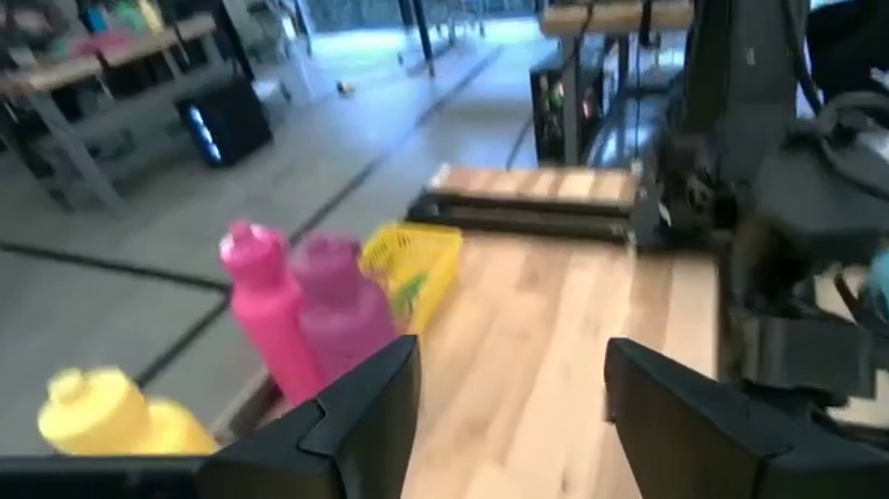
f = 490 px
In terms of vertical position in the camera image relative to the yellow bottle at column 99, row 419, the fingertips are further up.
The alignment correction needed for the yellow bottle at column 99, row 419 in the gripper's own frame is 8.7in left and 4.4in down.
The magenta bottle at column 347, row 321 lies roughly 11.1in from the fingertips.
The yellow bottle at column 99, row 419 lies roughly 10.9in from the fingertips.
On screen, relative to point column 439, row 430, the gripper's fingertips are higher.
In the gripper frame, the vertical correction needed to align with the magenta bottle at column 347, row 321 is 4.2in down.
